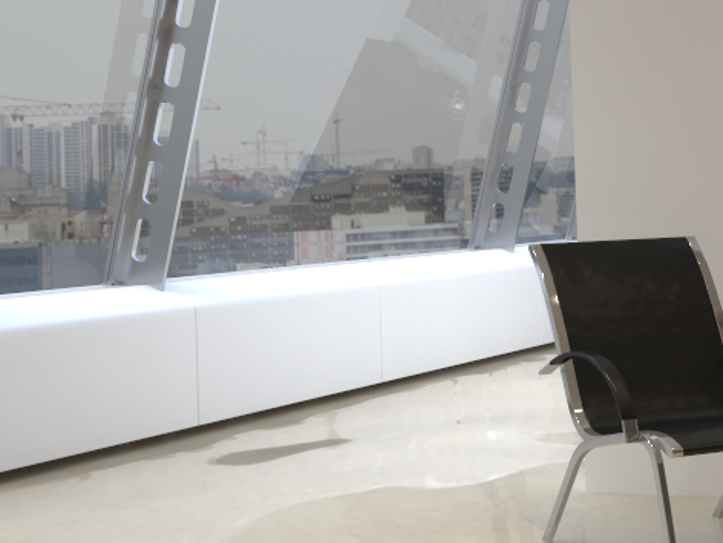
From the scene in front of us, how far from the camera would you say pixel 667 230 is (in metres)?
4.93

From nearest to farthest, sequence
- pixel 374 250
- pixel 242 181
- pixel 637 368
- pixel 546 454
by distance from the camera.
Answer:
pixel 637 368 < pixel 546 454 < pixel 242 181 < pixel 374 250

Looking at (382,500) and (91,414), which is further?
(91,414)

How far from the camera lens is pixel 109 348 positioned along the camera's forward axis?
20.6ft

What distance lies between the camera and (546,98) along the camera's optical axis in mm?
9413

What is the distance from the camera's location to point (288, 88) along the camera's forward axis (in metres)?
7.64

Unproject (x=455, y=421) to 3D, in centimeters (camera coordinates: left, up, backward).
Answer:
(-47, -74, -686)

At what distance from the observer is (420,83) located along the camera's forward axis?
28.4ft

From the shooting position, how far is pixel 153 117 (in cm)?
681

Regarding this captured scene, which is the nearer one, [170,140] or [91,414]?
[91,414]

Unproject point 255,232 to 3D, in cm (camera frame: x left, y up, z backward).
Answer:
(60, 23, -779)

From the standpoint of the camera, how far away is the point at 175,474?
5860 mm

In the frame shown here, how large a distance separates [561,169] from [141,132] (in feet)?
15.1

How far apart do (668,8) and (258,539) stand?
93.3 inches

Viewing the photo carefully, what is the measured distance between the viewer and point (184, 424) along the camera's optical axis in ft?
21.9

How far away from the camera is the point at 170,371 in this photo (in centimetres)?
661

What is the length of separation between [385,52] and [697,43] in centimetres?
363

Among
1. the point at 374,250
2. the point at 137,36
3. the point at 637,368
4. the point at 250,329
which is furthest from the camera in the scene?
the point at 374,250

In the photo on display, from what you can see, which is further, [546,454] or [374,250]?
[374,250]

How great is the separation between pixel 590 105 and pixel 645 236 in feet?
1.75

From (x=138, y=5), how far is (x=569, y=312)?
3.15 m

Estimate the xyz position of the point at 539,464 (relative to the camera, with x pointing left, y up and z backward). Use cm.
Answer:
(-74, -80, -568)

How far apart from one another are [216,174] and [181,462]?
6.04 feet
